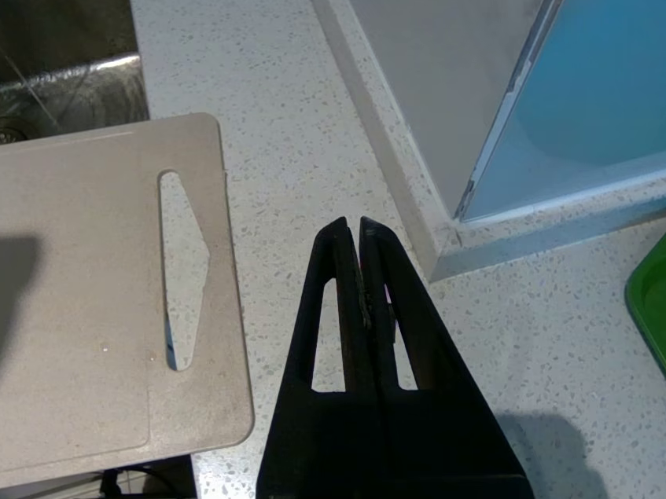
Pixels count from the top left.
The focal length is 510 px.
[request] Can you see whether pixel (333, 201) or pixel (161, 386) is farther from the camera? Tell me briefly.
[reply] Looks like pixel (333, 201).
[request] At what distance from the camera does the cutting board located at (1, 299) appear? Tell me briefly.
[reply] Maybe 0.35 m.
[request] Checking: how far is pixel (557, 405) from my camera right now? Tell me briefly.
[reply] Roughly 0.32 m.
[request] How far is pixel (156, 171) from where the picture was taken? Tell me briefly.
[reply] About 0.40 m.
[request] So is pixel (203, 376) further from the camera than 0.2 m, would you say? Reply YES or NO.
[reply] YES
